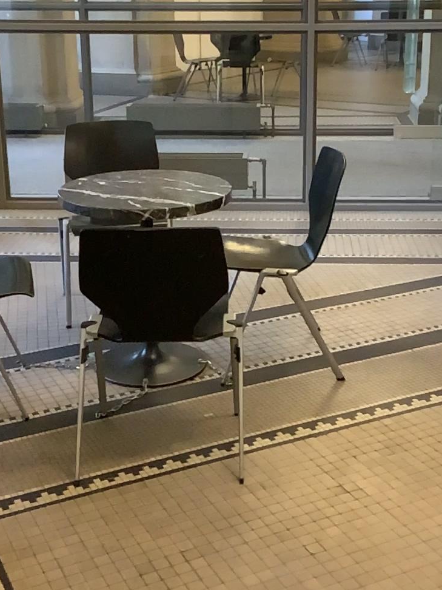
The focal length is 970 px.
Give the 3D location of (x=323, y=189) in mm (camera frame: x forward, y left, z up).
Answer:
(3576, -382, 394)

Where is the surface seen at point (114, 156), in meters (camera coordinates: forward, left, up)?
(4.42, 0.49, 0.63)

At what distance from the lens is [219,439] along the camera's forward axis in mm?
3243

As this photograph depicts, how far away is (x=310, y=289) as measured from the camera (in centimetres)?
459

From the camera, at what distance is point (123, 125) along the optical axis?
451cm

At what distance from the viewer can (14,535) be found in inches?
108

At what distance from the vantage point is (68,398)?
3530mm

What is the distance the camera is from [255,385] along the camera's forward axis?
3632 millimetres

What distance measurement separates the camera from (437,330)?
13.4 ft

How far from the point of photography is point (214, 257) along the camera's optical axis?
284cm

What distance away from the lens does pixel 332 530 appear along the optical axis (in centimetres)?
272
